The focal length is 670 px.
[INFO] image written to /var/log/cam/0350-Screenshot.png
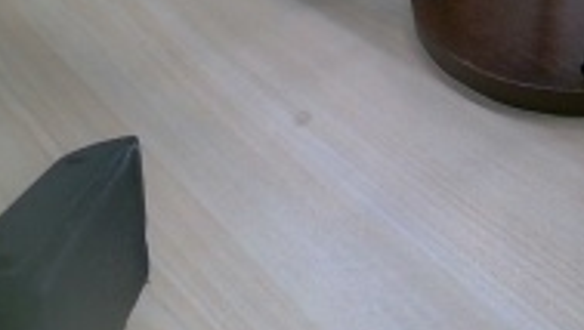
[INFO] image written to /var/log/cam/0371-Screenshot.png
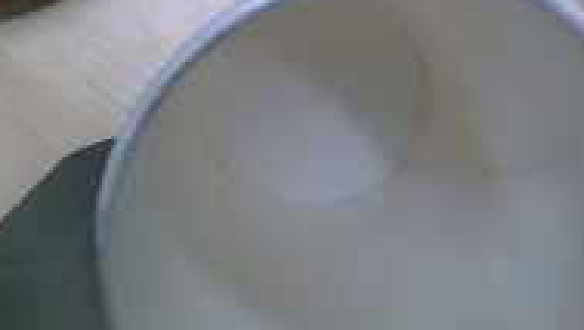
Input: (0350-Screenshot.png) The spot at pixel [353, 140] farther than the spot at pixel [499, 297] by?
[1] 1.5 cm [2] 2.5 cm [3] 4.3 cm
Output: [3] 4.3 cm
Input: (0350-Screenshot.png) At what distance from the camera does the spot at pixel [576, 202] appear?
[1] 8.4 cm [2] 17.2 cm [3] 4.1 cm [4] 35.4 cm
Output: [2] 17.2 cm
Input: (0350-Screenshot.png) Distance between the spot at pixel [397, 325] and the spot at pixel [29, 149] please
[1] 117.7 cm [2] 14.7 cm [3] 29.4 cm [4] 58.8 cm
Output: [2] 14.7 cm
